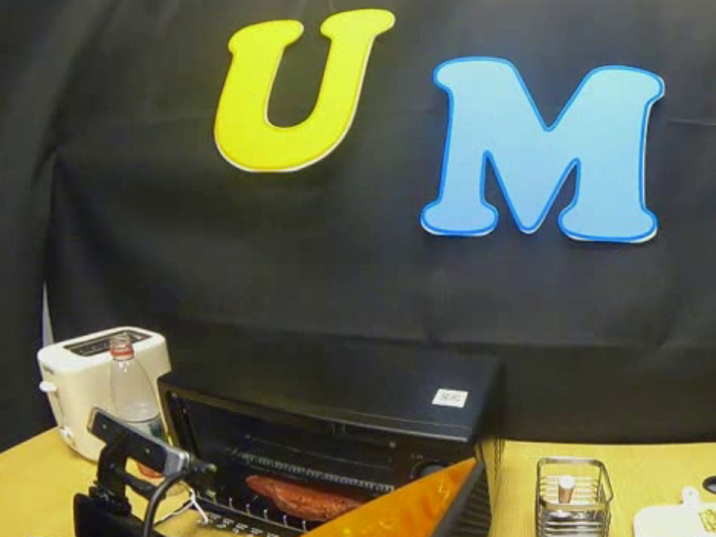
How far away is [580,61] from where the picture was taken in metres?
0.625

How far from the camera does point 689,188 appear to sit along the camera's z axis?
1.869 feet

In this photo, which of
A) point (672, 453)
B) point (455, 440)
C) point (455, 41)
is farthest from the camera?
point (455, 41)

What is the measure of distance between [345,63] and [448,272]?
42.4 cm

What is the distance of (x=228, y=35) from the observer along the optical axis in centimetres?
85.3

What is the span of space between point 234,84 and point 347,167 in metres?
0.308

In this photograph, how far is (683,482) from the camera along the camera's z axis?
46.4 centimetres

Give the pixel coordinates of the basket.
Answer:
(576, 510)

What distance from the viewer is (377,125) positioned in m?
0.745

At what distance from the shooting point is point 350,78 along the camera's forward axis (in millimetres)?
758

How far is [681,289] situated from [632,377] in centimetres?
16.7

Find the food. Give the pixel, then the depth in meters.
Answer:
(303,496), 0.435 meters

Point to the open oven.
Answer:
(335, 434)

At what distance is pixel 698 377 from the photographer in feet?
1.864

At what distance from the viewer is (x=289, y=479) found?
439mm

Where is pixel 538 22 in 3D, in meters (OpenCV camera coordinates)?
(0.239, -0.442, 0.649)

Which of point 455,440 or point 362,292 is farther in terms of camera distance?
point 362,292

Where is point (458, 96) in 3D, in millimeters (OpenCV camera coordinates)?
(134, -292, 695)

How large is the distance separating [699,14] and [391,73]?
20.37 inches

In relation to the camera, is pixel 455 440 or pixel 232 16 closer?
pixel 455 440

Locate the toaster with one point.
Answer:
(98, 374)
